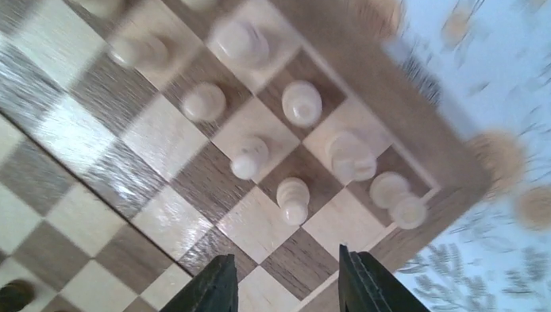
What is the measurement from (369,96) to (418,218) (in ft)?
0.189

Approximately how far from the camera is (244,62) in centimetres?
10.9

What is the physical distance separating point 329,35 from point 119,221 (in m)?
0.134

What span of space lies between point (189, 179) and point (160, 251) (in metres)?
0.041

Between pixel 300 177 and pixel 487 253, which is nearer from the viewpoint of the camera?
pixel 300 177

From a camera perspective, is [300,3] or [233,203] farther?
[233,203]

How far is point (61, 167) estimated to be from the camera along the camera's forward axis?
16.5 centimetres

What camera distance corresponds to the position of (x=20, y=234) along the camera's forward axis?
0.175 m

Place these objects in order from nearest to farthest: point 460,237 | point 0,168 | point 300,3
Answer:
point 300,3
point 0,168
point 460,237

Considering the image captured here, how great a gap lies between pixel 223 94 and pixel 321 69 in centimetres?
4.5

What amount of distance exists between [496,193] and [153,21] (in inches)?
7.87

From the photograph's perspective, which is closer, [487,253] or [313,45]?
[313,45]

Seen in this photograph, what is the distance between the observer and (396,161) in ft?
0.527

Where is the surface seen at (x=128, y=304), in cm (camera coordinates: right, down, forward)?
(-7.8, 7.8, 18.3)

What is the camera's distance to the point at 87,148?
0.533 feet

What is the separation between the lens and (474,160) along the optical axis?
0.524ft

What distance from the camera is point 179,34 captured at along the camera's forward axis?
0.150 meters

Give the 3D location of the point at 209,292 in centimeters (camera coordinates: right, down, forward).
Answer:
(-1.4, 2.8, 7.1)

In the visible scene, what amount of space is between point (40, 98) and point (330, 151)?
134mm

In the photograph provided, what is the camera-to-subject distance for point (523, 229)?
194 millimetres

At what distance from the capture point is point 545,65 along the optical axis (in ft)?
0.562

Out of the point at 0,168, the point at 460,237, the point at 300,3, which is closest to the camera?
the point at 300,3

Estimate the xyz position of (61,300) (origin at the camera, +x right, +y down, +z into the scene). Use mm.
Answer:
(-113, 76, 184)
